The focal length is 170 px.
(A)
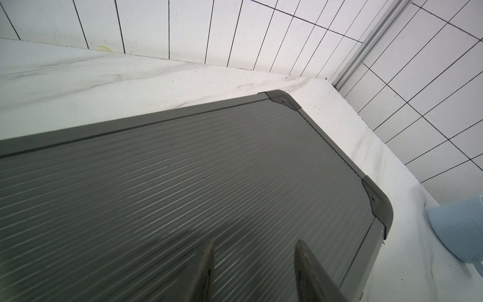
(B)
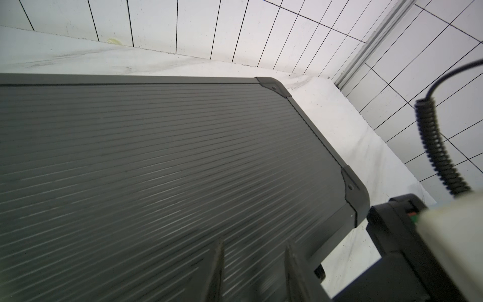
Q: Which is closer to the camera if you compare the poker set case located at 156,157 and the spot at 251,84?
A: The poker set case located at 156,157
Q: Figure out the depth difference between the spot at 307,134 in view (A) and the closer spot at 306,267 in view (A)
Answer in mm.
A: 226mm
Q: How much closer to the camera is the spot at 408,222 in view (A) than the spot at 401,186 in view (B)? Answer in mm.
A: 73mm
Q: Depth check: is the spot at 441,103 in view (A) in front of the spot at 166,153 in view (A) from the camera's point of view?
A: Nope
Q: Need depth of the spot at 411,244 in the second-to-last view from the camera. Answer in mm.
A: 299mm
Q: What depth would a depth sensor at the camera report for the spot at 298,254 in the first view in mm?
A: 84mm
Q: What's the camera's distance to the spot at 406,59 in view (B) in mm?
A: 505mm
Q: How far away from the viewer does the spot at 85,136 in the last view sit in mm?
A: 110mm
